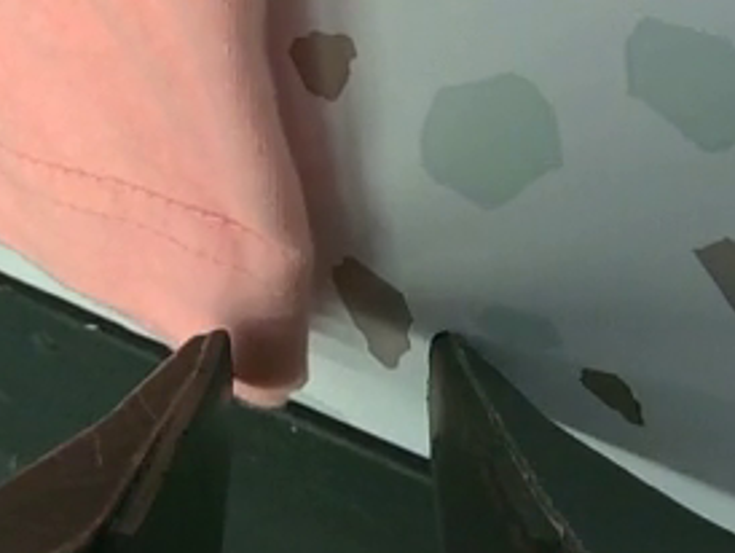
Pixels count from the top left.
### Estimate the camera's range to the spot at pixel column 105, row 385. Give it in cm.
The depth is 21.1 cm.

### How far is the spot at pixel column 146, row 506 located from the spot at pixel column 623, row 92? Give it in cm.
The distance is about 6.2 cm.

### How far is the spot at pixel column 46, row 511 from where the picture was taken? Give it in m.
Its depth is about 0.083 m.

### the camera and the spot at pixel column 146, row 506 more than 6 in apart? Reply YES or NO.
NO

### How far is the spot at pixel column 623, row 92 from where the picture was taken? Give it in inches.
Maybe 4.2 in.

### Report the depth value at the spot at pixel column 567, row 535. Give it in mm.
Approximately 77 mm.

